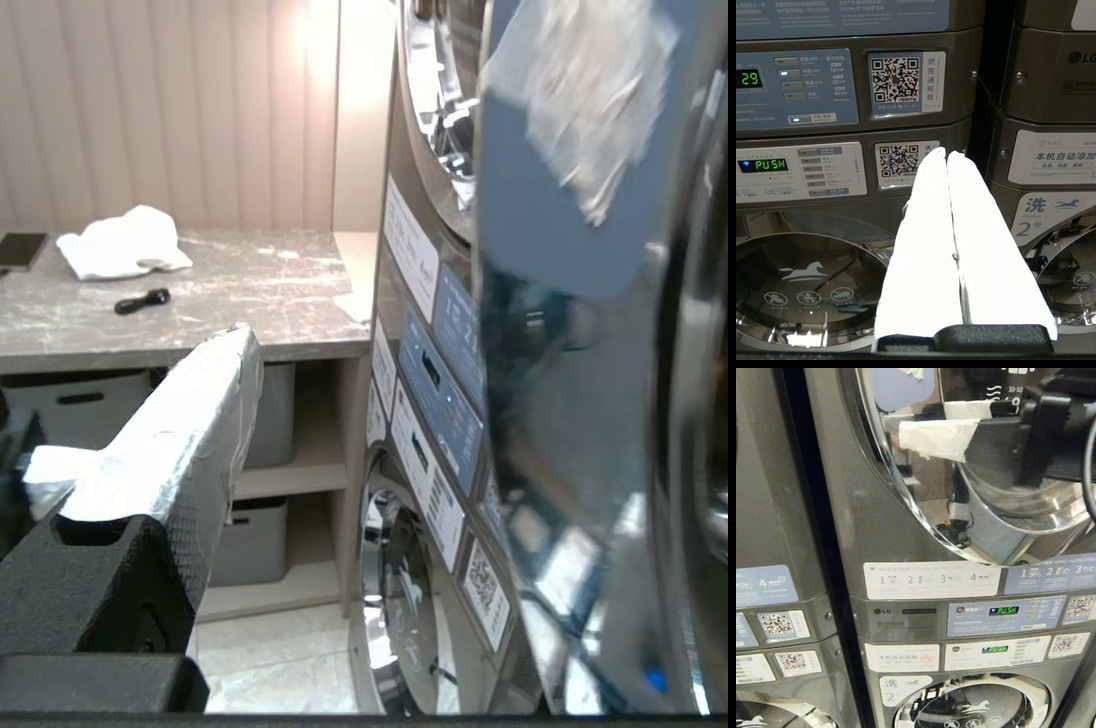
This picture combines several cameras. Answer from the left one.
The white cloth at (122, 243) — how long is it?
0.21 m

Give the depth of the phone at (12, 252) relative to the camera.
1.29 m

